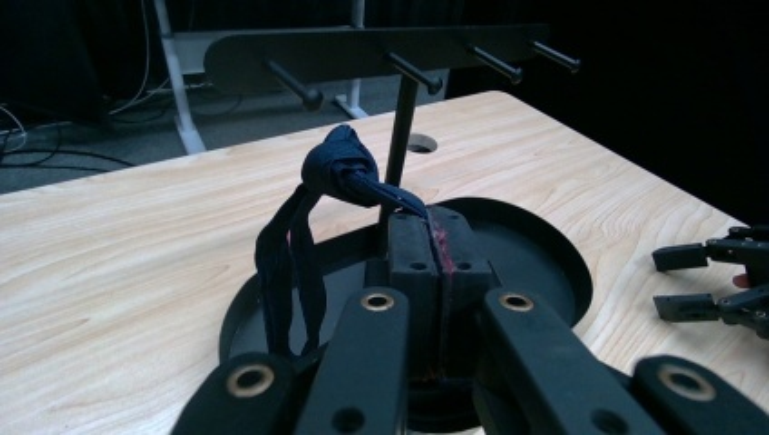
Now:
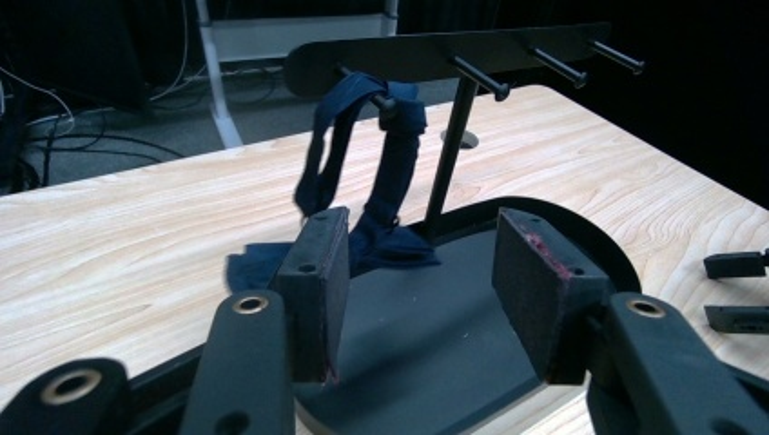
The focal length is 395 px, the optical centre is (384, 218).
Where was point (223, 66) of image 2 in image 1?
[188, 78]
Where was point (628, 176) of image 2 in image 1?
[582, 176]
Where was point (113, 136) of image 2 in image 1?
[70, 151]
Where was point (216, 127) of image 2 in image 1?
[181, 140]
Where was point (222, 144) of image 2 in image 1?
[187, 157]
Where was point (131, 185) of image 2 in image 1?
[73, 196]
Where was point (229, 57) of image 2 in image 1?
[193, 68]
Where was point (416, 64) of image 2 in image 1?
[350, 60]
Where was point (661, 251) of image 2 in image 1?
[613, 246]
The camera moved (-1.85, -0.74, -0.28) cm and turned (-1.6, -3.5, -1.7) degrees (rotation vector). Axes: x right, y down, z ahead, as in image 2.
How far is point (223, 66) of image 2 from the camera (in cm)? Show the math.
Same point in image 1: (188, 78)
Lens distortion: small
Corrected for the turn = (188, 78) rotated by (1.6, 3.5, 1.7) degrees = (220, 64)
Shift in x = 220 − 223 = -3 px, too small to triangulate
Estimated depth ≈ 187.2 cm
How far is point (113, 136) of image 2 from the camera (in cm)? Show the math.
Same point in image 1: (70, 151)
Lens distortion: small
Corrected for the turn = (70, 151) rotated by (1.6, 3.5, 1.7) degrees = (108, 134)
Shift in x = 108 − 113 = -5 px, too small to triangulate
Estimated depth ≈ 148.8 cm
